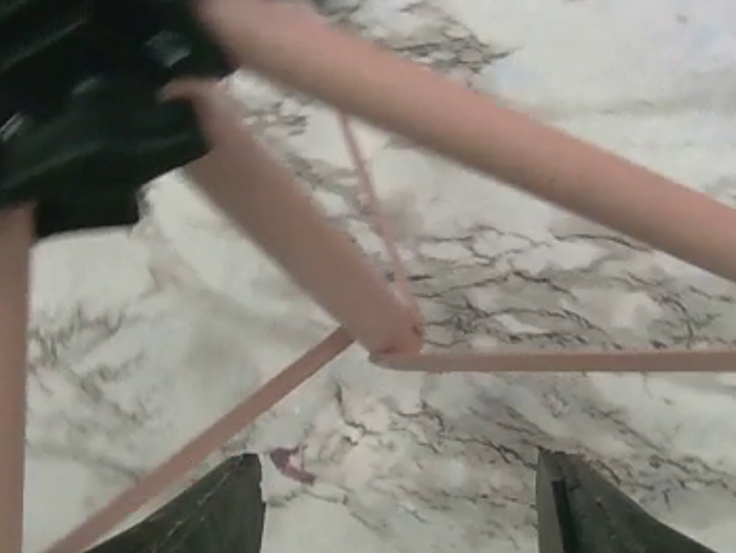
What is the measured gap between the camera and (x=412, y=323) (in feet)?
0.867

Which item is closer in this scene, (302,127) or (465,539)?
(465,539)

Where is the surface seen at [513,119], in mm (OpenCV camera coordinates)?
(26, -28, 149)

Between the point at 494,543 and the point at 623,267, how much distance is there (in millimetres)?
116

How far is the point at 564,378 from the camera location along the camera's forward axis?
0.303 metres

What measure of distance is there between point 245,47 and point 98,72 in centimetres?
2.4

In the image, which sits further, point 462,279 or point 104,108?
point 462,279

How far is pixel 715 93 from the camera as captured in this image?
33.3cm

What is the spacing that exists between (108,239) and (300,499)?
0.621 ft

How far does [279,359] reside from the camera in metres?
0.361

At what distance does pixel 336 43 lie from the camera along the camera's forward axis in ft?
0.473

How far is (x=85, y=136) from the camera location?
0.138m

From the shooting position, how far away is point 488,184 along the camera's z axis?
14.10 inches

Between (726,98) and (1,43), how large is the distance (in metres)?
0.280

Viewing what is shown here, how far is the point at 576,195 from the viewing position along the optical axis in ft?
0.494

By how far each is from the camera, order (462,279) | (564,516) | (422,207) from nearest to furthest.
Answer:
(564,516), (462,279), (422,207)

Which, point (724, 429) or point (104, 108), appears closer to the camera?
point (104, 108)

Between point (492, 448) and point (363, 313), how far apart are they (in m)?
0.091

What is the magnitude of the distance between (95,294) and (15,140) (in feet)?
0.980

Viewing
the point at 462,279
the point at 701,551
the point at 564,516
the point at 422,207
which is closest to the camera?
the point at 701,551

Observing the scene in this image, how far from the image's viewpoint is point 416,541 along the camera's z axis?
298mm

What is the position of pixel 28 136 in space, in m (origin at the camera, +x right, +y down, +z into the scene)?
(-0.054, -0.022, 0.140)

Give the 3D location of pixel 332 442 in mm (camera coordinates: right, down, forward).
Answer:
(-14, 67, 332)
